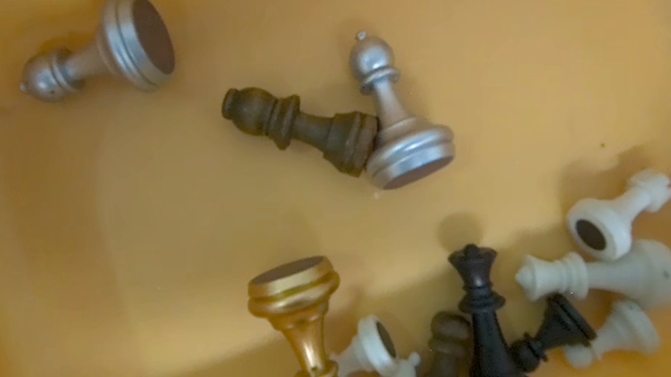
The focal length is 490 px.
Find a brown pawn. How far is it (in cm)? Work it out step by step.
Location: (269, 116)
Edges: (223, 99), (372, 149)
Apparent size = sqrt((372 - 223)**2 + (149 - 99)**2) = 157 px
Real size ~ 4.3 cm
Distance = focal length * real size / apparent size = 490 * 4.3 / 157 = 13.4 cm
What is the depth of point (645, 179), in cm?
14.4
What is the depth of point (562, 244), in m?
0.15
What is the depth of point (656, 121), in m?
0.15
